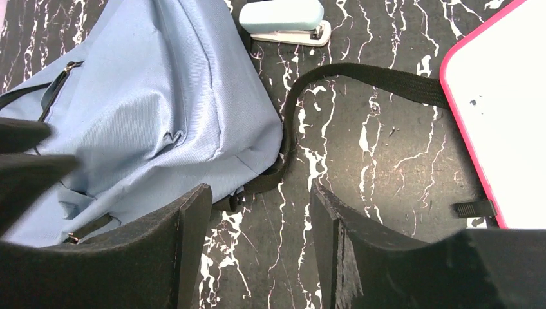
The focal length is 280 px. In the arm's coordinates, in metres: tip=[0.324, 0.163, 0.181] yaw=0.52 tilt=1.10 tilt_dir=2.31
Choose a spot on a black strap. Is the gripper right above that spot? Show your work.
Black strap: at (414, 87)
Going straight down, the gripper lands at: (325, 199)
Offset right in the image ≈ 0.097 m
Offset up in the image ≈ 0.111 m
Image right, in the arm's axes = (cos(yaw), sin(yaw)) = (cos(0.52), sin(0.52)) = (0.868, 0.497)
Image up, in the arm's axes = (-sin(yaw), cos(yaw)) = (-0.497, 0.868)
Move = offset right * image right + offset up * image up = 0.097 * (0.868, 0.497) + 0.111 * (-0.497, 0.868) = (0.029, 0.145) m
Target = tip + move = (0.324, 0.163) + (0.029, 0.145) = (0.353, 0.308) m
Distance to move = sqrt(0.029^2 + 0.145^2) = 0.148 m
Lined up (within 0.02 m)? 0.148 >= 0.02, so no
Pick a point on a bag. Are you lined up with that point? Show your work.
Bag: at (150, 99)
Going straight down, the gripper lands at: (325, 199)
Offset right in the image ≈ -0.121 m
Offset up in the image ≈ 0.085 m
Image right, in the arm's axes = (cos(yaw), sin(yaw)) = (cos(0.52), sin(0.52)) = (0.868, 0.497)
Image up, in the arm's axes = (-sin(yaw), cos(yaw)) = (-0.497, 0.868)
Move = offset right * image right + offset up * image up = -0.121 * (0.868, 0.497) + 0.085 * (-0.497, 0.868) = (-0.147, 0.014) m
Target = tip + move = (0.324, 0.163) + (-0.147, 0.014) = (0.177, 0.177) m
Distance to move = sqrt((-0.147)^2 + 0.014^2) = 0.148 m
Lined up (within 0.02 m)? 0.148 >= 0.02, so no
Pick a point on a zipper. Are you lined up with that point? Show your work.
Zipper: at (73, 64)
Going straight down, the gripper lands at: (325, 199)
Offset right in the image ≈ -0.313 m
Offset up in the image ≈ 0.184 m
Image right, in the arm's axes = (cos(yaw), sin(yaw)) = (cos(0.52), sin(0.52)) = (0.868, 0.497)
Image up, in the arm's axes = (-sin(yaw), cos(yaw)) = (-0.497, 0.868)
Move = offset right * image right + offset up * image up = -0.313 * (0.868, 0.497) + 0.184 * (-0.497, 0.868) = (-0.363, 0.004) m
Target = tip + move = (0.324, 0.163) + (-0.363, 0.004) = (-0.039, 0.167) m
Distance to move = sqrt((-0.363)^2 + 0.004^2) = 0.363 m
Lined up (within 0.02 m)? 0.363 >= 0.02, so no
